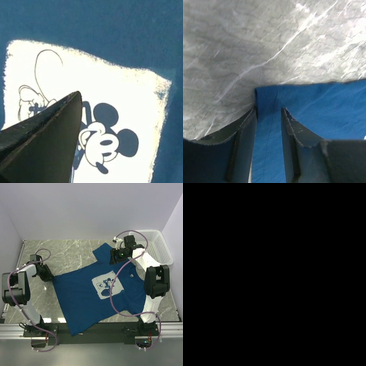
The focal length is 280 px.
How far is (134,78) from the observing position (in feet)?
0.793

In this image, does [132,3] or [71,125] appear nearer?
[71,125]

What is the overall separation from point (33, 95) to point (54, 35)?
71mm

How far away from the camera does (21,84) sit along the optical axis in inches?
12.09

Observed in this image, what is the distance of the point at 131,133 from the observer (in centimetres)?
26.1

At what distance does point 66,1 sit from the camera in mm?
250

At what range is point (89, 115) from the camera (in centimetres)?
27.8

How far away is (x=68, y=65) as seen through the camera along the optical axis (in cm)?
27.2

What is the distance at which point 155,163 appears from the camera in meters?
0.258

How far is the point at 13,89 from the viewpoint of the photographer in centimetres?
31.4

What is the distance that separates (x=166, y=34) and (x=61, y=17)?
10.1cm

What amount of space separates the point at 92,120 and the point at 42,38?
94 millimetres

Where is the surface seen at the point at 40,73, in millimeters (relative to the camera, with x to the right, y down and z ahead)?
(-51, -19, 291)

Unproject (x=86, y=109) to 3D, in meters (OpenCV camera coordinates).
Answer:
(-0.004, 0.017, 0.278)

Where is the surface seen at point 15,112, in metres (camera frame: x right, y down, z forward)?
(-0.082, 0.022, 0.323)

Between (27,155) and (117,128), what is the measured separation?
18.7 centimetres

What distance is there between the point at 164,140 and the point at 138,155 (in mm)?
33

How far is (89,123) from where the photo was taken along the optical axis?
0.281 meters

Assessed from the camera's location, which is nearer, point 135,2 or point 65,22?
point 135,2

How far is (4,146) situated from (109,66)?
0.580ft

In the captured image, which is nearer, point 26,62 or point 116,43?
point 116,43

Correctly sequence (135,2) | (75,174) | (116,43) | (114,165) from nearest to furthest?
(135,2), (116,43), (114,165), (75,174)

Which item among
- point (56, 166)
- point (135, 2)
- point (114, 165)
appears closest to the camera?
point (56, 166)
